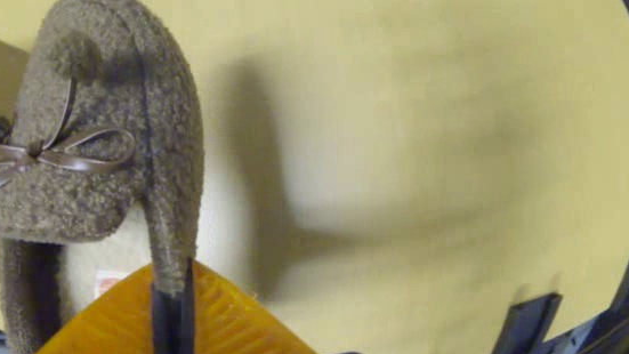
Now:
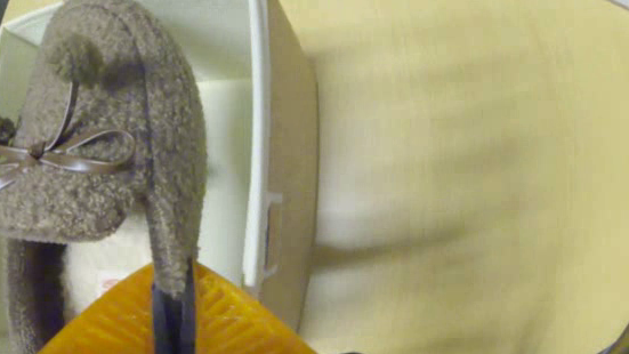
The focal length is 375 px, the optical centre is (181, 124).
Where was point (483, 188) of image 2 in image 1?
hidden
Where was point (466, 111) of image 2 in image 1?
hidden
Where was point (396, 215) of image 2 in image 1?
hidden
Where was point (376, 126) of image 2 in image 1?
hidden
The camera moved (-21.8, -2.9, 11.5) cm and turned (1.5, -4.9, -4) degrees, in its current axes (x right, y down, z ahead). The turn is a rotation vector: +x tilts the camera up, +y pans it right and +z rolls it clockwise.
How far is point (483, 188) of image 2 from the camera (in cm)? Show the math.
Same point in image 1: hidden, so can't triangulate
Depth ≈ 21.3 cm
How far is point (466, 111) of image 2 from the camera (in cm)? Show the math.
Same point in image 1: hidden, so can't triangulate
Depth ≈ 23.4 cm
